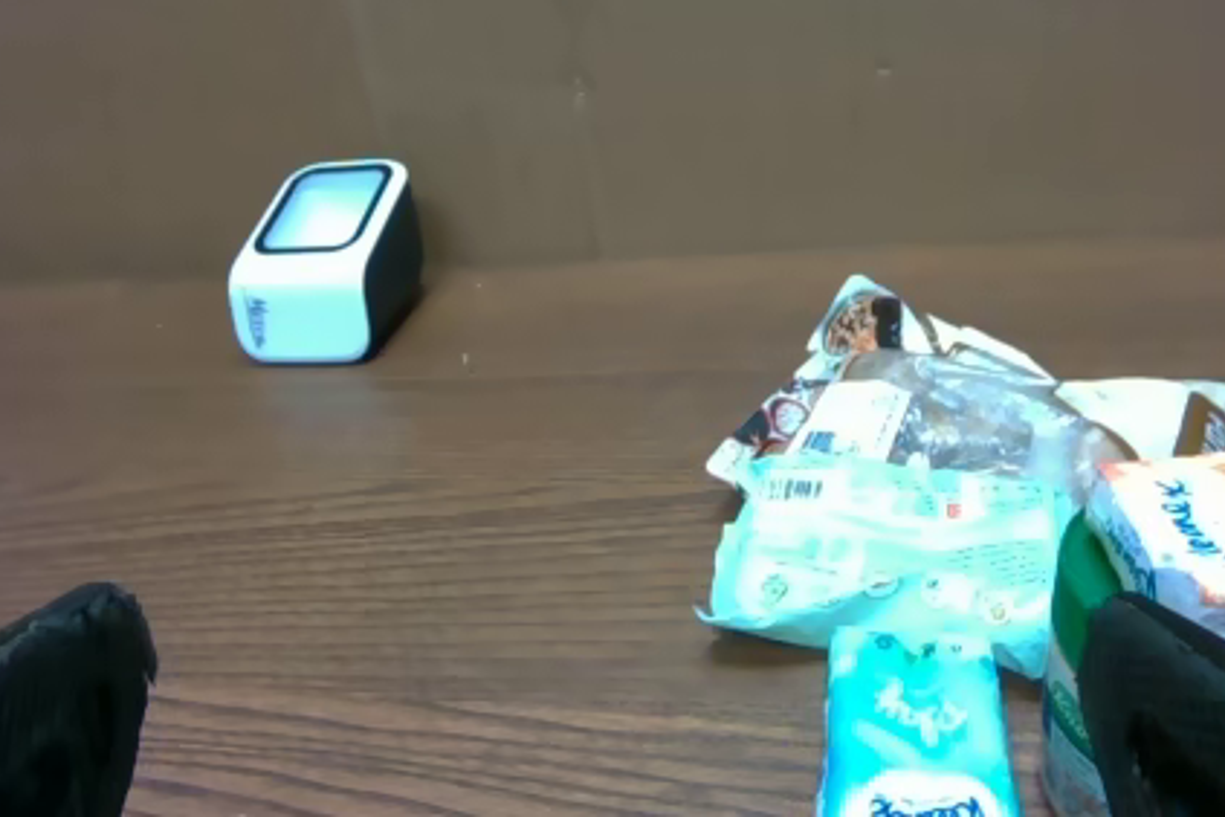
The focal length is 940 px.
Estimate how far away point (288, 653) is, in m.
0.352
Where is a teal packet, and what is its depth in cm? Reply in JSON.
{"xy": [916, 746], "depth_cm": 25.5}
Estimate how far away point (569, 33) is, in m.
0.597
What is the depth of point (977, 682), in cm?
27.1
